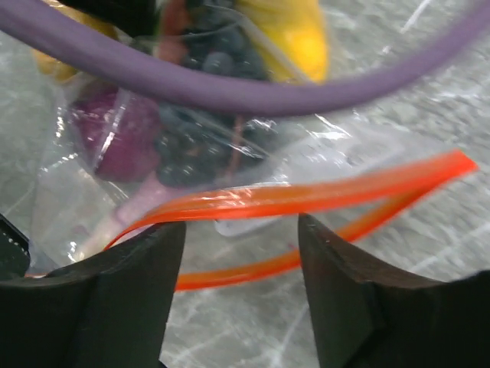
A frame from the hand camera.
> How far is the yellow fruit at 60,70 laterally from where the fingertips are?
12.2 cm to the left.
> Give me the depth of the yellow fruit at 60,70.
19.8 cm.
